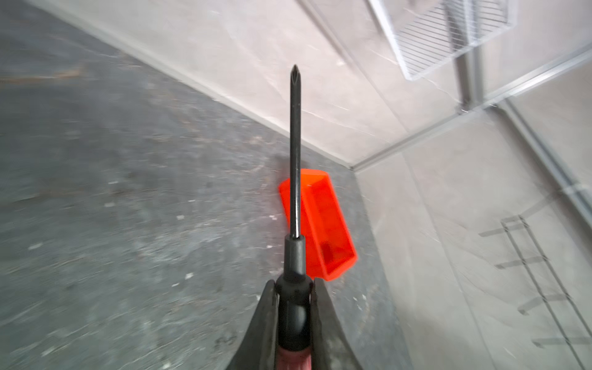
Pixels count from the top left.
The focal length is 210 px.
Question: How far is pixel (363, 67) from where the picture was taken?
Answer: Roughly 46.9 centimetres

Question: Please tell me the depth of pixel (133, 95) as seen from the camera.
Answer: Roughly 29.2 centimetres

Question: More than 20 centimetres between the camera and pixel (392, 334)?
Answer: Yep

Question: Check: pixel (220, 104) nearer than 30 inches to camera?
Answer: Yep

